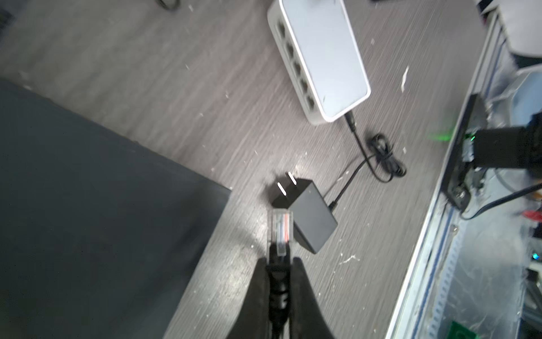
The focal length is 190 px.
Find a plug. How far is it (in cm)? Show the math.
Pixel: (315, 223)
Edges: (287, 185), (325, 241)
Size in pixels = √((325 − 287)² + (241 − 185)²) = 68 px
True size ≈ 5.5 cm
Depth = focal length × true size / size in pixels = 190 × 5.5 / 68 = 15.4 cm
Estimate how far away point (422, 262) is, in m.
0.281
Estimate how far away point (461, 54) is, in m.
0.336
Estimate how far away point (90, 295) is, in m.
0.094
